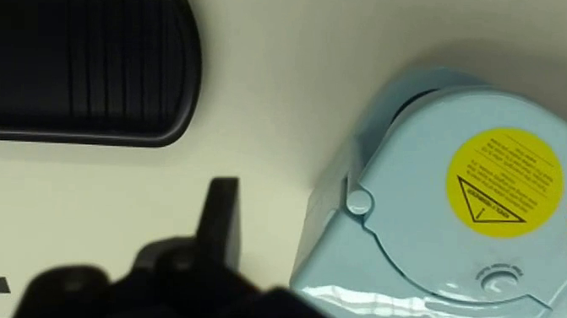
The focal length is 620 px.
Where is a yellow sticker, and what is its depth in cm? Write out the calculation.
Pixel: (504, 173)
Edges: (446, 183), (563, 183)
Span in the image = 563 - 446 = 117 px
Real span ≈ 6.6 cm
Depth = focal length · real span / span in the image = 620 · 6.6 / 117 = 35.0 cm
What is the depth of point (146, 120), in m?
0.59
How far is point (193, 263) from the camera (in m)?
0.12
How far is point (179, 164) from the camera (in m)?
0.60
